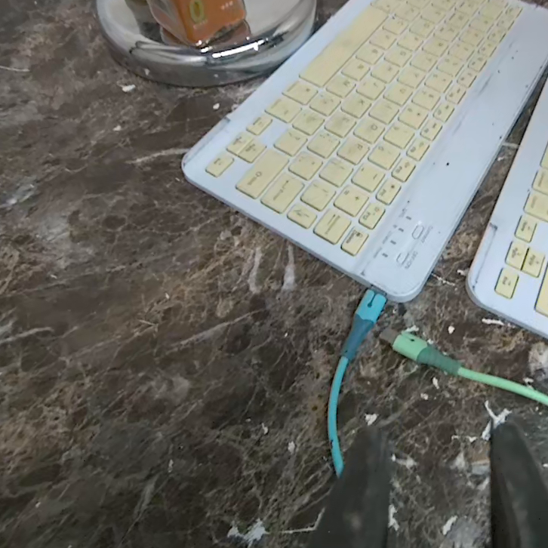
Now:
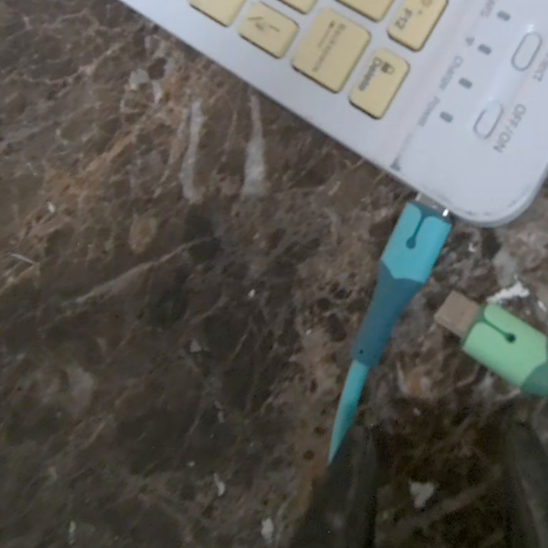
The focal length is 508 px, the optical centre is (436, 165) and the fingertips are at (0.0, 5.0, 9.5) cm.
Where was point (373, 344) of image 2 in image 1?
[350, 350]
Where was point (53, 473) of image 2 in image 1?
[159, 435]
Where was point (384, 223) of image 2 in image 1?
[354, 301]
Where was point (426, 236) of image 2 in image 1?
[376, 302]
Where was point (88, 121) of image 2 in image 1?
[193, 254]
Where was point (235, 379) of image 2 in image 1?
[275, 375]
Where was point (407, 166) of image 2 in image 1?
[368, 274]
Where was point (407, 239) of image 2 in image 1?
[368, 303]
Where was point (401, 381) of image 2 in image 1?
[361, 370]
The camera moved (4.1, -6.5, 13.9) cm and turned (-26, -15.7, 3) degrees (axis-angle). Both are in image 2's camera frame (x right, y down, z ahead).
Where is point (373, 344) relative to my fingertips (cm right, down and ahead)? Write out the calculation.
Match in image 1: (350, 350)
Lens distortion: small
Corrected for the turn = (350, 350) rotated by (26, 15.7, -3) degrees = (497, 110)
Shift in y = 110 − 344 = -234 px
Pixels from centre = 110 − 165 = -55 px
Depth = (focal length × move down − pixels from centre × move ahead) ÷ shift = (508 × (-6.5) − (-55) × 13.9) ÷ (-234) = (-3302 − (-764.5)) ÷ (-234) = -2537.5 ÷ (-234) = 10.8 cm
Right of the camera ≈ -1.4 cm
Down from the camera ≈ 3.6 cm
From the fingertips = (right, down, depth) − fingertips = (-1.4, 3.6, 10.8) − (0.0, 5.0, 9.5) = (-1.4, -1.4, 1.3) cm
Between the fingers? no
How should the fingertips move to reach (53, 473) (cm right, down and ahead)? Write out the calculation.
Match in image 1: (159, 435)
Lens distortion: small
Corrected for the turn = (159, 435) rotated by (26, 15.7, -3) degrees = (347, 178)
Shift in y = 178 − 473 = -295 px
Pixels from centre = 178 − 165 = 13 px
Depth = (focal length × move down − pixels from centre × move ahead) ÷ shift = (508 × (-6.5) − 13 × 13.9) ÷ (-295) = (-3302 − 180.7) ÷ (-295) = -3482.7 ÷ (-295) = 11.8 cm
Right of the camera ≈ -8.9 cm
Down from the camera ≈ 6.7 cm
From the fingertips = (right, down, depth) − fingertips = (-8.9, 6.7, 11.8) − (0.0, 5.0, 9.5) = (-8.9, 1.7, 2.3) cm
Between the fingers? no
